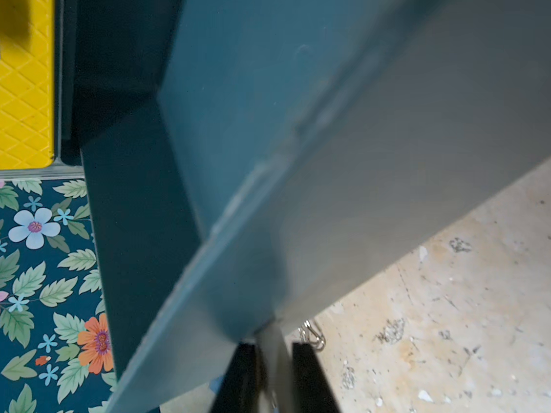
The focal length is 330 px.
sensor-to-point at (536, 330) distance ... 14.1 centimeters.
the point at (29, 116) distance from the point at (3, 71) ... 2.5 centimeters.
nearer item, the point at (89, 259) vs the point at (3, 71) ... The point at (3, 71).
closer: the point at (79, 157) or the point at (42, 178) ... The point at (79, 157).
